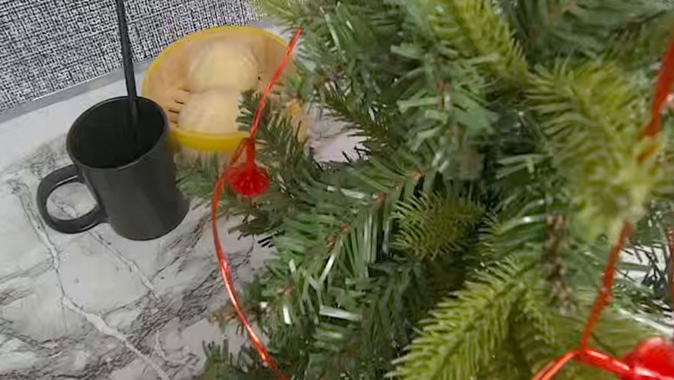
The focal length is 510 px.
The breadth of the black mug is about 109mm.
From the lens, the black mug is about 402mm away.
